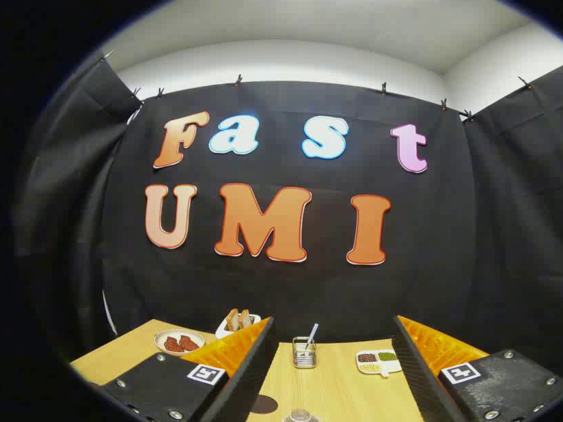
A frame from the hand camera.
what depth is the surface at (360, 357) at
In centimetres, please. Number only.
55.1

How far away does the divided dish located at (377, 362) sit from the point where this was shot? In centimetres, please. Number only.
50.0

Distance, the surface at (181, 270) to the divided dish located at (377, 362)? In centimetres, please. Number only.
85.5

